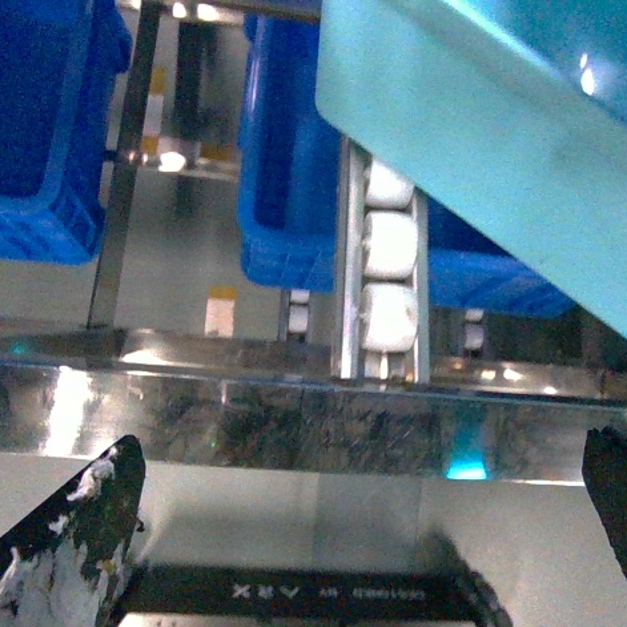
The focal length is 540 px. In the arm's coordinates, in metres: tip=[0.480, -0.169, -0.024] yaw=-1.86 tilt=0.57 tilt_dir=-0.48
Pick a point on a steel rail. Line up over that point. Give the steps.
Steel rail: pixel (285, 406)
Going straight down, the gripper lands at: (309, 392)
Gap right in the image ≈ -0.011 m
Gap up in the image ≈ -0.005 m
Image right, in the arm's axes = (cos(yaw), sin(yaw)) = (cos(-1.86), sin(-1.86)) = (-0.285, -0.958)
Image up, in the arm's axes = (-sin(yaw), cos(yaw)) = (0.958, -0.285)
Move = gap right × image right + gap up × image up = -0.011 × (-0.285, -0.958) + (-0.005) × (0.958, -0.285) = (-0.002, 0.012) m
Goal = tip + move = (0.480, -0.169) + (-0.002, 0.012) = (0.478, -0.157) m
Distance to move = √((-0.002)² + 0.012²) = 0.012 m
Lined up before moving (within 0.02 m)? 0.012 < 0.02, so yes
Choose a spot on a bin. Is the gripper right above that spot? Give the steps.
Bin: pixel (551, 132)
Going straight down, the gripper lands at: (309, 392)
Gap right in the image ≈ 0.076 m
Gap up in the image ≈ 0.086 m
Image right, in the arm's axes = (cos(yaw), sin(yaw)) = (cos(-1.86), sin(-1.86)) = (-0.285, -0.958)
Image up, in the arm's axes = (-sin(yaw), cos(yaw)) = (0.958, -0.285)
Move = gap right × image right + gap up × image up = 0.076 × (-0.285, -0.958) + 0.086 × (0.958, -0.285) = (0.061, -0.097) m
Goal = tip + move = (0.480, -0.169) + (0.061, -0.097) = (0.541, -0.266) m
Distance to move = √(0.061² + (-0.097)²) = 0.115 m
Lined up (within 0.02 m)? 0.115 ≥ 0.02, so no
